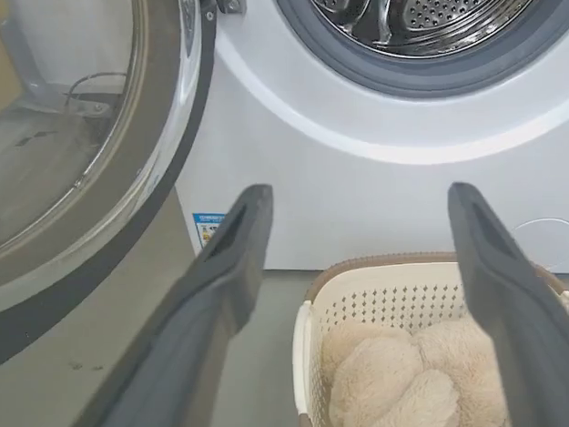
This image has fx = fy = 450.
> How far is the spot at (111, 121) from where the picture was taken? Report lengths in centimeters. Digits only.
36
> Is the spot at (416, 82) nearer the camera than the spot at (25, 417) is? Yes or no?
Yes.
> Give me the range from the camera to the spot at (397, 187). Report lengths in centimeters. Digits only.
55
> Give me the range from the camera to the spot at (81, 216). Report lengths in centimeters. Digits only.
32
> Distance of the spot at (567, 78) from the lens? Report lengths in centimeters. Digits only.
43
